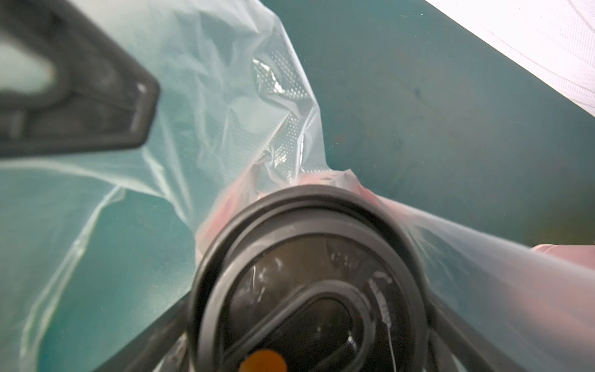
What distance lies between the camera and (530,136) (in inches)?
11.83

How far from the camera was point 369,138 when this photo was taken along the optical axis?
0.301 meters

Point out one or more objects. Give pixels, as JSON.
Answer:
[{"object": "black domed lid", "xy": [307, 283]}, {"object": "clear plastic carrier bag", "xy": [219, 95]}]

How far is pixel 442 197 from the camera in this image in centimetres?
28.1

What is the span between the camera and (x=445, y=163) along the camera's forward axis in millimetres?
292

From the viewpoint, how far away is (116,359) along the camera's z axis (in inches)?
2.58

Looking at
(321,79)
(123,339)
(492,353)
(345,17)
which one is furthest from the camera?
(345,17)

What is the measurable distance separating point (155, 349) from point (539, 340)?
393 millimetres

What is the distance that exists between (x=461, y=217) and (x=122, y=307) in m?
0.432

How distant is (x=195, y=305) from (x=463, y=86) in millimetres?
425

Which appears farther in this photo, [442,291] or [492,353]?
[442,291]

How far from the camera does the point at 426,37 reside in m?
0.341

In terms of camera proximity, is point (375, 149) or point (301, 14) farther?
point (301, 14)

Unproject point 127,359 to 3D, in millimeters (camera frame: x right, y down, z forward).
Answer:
(-51, 49, 65)

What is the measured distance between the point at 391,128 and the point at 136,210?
0.365 metres

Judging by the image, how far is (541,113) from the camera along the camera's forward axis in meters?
0.309

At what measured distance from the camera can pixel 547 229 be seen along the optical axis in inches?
10.64

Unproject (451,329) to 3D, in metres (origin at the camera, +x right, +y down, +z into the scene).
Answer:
(0.052, 0.045, 0.071)
